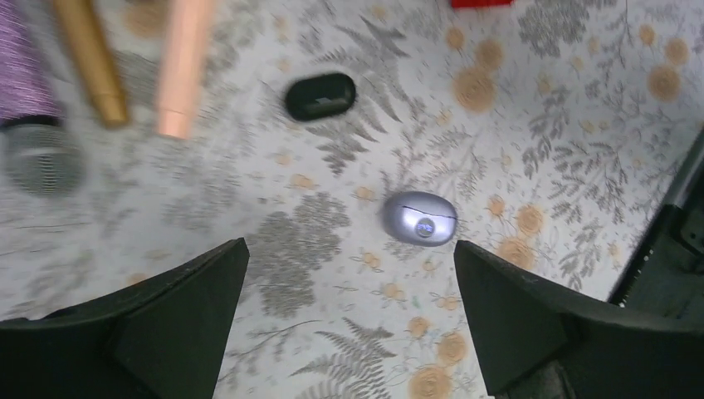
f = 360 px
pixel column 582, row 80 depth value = 37.3 cm
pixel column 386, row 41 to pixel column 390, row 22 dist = 2.0 cm
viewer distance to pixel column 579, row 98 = 37.1 cm
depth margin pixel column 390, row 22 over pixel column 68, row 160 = 7.3 cm
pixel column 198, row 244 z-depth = 31.5 cm
